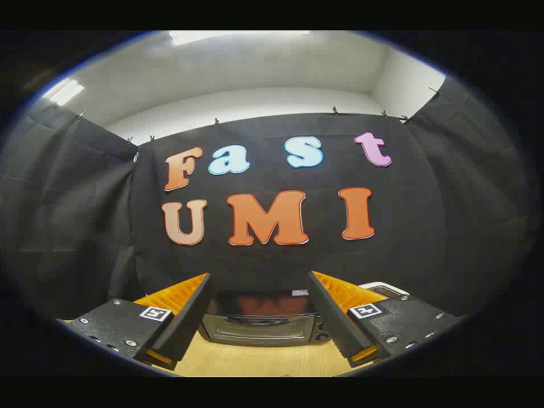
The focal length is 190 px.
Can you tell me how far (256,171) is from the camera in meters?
0.906

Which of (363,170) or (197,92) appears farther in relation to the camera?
(197,92)

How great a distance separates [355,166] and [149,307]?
0.980m

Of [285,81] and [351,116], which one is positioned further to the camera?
[285,81]

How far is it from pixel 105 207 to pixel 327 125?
1.379 meters

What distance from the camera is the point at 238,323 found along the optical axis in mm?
377

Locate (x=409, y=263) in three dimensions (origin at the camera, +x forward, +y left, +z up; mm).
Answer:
(743, -751, -349)

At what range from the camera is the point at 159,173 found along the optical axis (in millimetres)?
964

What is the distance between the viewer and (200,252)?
866 millimetres

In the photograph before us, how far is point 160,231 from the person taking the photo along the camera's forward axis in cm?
90.5

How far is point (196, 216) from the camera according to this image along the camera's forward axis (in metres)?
0.897

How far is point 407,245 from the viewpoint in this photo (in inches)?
30.09

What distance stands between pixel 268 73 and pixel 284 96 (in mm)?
398

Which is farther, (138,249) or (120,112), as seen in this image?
(120,112)

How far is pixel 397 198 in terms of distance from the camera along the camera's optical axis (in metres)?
0.814

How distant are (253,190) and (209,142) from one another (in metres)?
0.429

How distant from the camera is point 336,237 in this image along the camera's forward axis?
0.819 metres

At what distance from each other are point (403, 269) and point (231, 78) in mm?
2553

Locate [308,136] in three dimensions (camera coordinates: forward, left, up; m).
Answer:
(0.925, -0.200, 0.417)

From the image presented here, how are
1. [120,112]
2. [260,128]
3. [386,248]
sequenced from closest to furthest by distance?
[386,248] → [260,128] → [120,112]

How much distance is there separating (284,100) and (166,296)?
2.242 m

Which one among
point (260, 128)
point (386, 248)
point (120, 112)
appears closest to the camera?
point (386, 248)

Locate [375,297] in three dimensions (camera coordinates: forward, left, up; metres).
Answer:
(0.091, -0.068, -0.067)
